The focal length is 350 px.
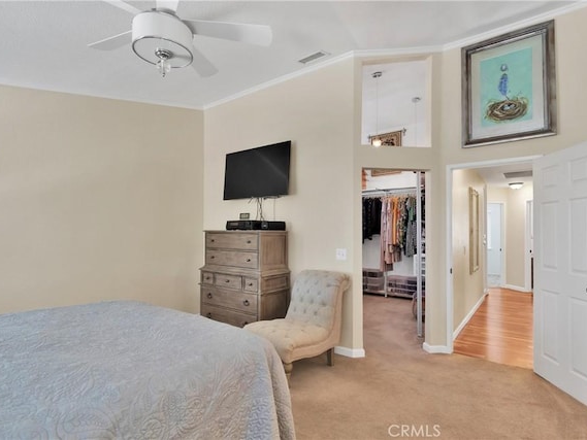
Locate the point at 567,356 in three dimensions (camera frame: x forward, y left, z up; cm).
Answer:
(286, -221, -110)

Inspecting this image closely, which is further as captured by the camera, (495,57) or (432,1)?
(495,57)

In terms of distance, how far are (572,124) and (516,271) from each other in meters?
5.54

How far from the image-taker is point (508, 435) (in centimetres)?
228

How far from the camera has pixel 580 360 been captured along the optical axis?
2745 millimetres

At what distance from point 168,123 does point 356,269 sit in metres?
3.35

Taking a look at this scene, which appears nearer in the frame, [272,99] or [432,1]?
[432,1]

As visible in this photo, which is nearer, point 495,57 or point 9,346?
point 9,346

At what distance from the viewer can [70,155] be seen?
4.19 metres

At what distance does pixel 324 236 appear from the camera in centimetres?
390

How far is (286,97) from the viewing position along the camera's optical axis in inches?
167

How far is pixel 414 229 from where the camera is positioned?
20.5 feet

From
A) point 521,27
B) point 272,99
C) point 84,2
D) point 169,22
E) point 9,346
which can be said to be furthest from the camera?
point 272,99

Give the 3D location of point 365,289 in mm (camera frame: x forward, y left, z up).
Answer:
(7087, -1460, -1402)

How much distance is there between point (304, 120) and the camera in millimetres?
4083

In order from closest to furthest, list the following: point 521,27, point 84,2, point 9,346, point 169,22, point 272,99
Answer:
point 9,346 < point 169,22 < point 84,2 < point 521,27 < point 272,99

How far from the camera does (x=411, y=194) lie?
6531 millimetres

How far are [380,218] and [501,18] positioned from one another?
3994 mm

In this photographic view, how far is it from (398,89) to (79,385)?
521 centimetres

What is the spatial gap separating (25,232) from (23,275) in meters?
0.50

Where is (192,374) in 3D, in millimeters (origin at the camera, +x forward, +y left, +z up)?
(1391, 408, -624)

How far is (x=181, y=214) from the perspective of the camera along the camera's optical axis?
16.5ft

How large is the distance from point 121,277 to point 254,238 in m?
2.00
